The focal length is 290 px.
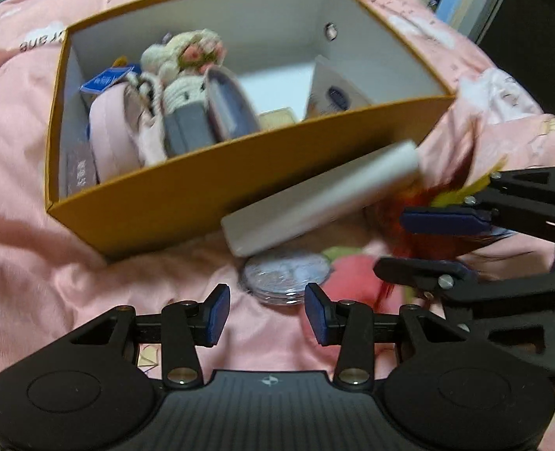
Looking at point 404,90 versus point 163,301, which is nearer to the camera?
point 163,301

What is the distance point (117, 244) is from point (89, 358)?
0.134 meters

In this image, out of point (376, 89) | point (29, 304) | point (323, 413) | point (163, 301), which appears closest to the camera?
point (323, 413)

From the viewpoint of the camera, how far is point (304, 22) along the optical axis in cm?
29.1

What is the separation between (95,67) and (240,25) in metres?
0.161

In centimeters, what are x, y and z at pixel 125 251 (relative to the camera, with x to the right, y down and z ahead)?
(-10.7, 1.9, 18.8)

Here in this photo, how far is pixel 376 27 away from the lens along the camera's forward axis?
228mm

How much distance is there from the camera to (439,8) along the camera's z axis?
1695mm

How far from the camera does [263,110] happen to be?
28.2 centimetres

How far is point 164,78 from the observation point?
0.708 feet

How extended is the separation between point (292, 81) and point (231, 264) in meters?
0.216

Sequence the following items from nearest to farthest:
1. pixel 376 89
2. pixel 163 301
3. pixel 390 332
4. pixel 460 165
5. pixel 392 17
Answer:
pixel 390 332, pixel 163 301, pixel 460 165, pixel 376 89, pixel 392 17

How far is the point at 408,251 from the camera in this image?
208mm

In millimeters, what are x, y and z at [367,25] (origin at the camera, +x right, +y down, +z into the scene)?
(91, -200, 236)

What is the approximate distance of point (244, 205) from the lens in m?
0.202

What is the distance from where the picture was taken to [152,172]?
0.421ft

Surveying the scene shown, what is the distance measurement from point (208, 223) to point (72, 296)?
0.364 feet

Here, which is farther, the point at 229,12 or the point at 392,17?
the point at 392,17

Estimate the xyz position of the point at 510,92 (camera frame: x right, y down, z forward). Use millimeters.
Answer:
(332, -187, 288)

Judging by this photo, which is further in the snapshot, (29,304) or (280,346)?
(280,346)

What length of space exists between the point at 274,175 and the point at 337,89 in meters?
0.075

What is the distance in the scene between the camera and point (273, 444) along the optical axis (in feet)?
0.136

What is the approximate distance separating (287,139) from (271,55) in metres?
0.230
